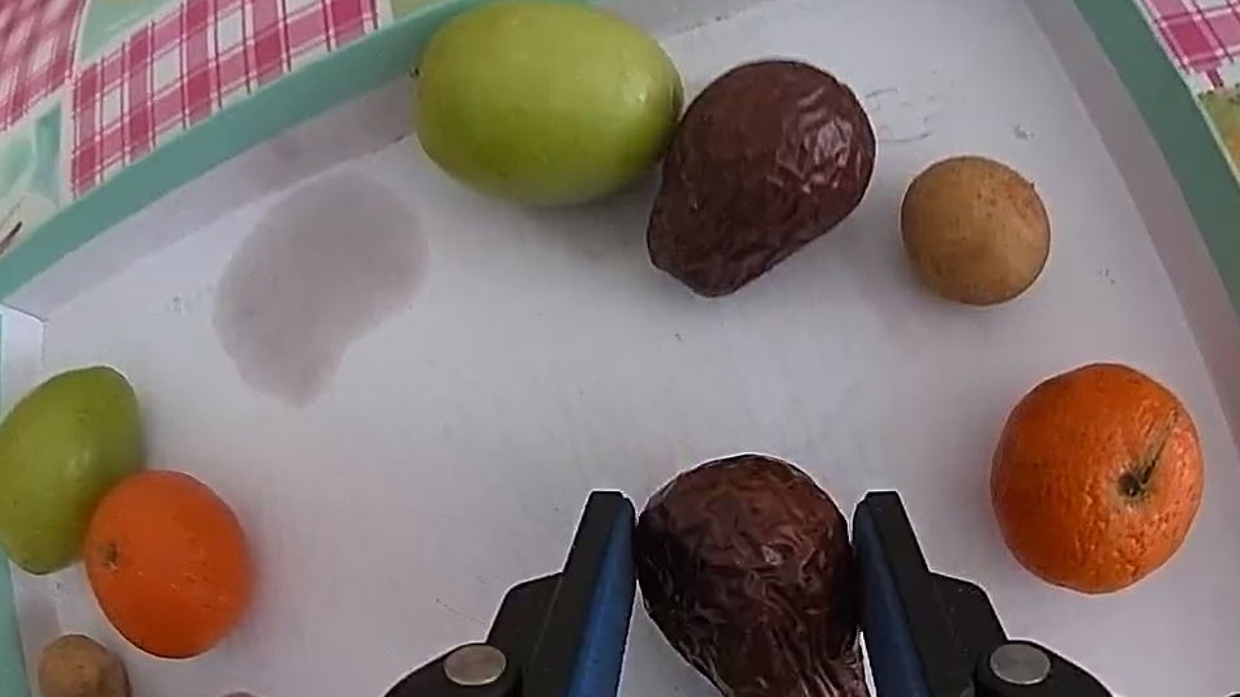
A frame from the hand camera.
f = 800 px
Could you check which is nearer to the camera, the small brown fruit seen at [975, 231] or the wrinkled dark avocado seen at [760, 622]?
The wrinkled dark avocado
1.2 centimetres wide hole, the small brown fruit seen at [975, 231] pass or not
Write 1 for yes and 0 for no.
0
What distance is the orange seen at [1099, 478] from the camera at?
4.2 inches
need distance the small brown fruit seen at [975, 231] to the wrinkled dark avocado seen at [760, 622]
2.8 inches
